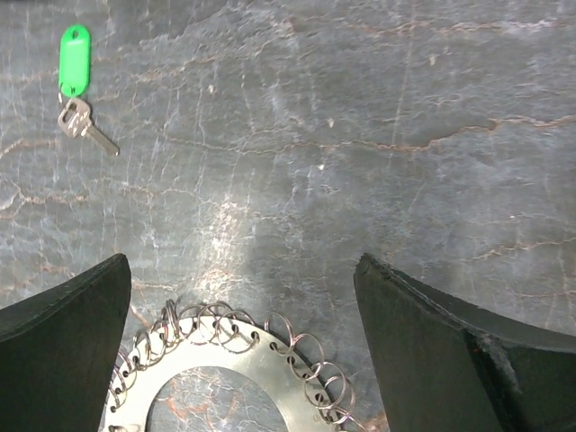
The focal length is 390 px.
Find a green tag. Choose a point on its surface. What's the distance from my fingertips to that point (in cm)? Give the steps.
Where the fingertips would meet: at (242, 261), depth ≈ 15.0 cm
Green tag: at (75, 40), depth ≈ 25.5 cm
Ahead = object depth − fingertip depth = 25.5 − 15.0 = 10.5 cm
Right of the fingertips ≈ -11.1 cm
Down from the fingertips ≈ -13.3 cm
Total distance = √(ahead² + right² + down²) = √(10.5² + (-11.1)² + (-13.3)²) = 20.3 cm
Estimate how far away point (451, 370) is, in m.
0.08
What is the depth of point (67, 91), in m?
0.25
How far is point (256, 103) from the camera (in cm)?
21.8
